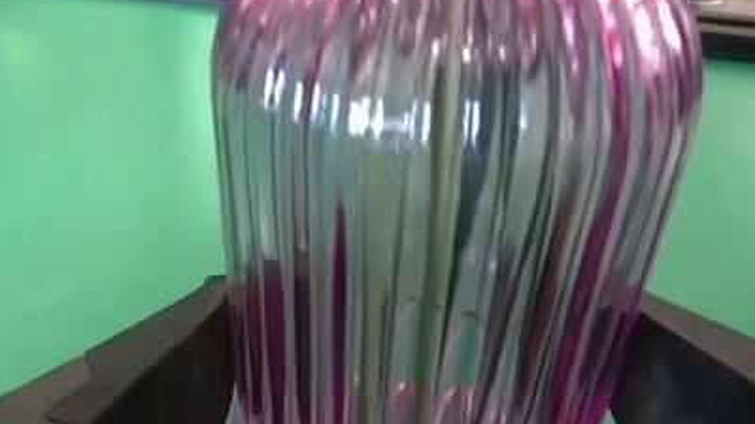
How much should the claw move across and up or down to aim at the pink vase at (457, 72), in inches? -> Right: 0.0 inches, up: 1.8 inches.
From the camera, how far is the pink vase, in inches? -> 2.6 inches.
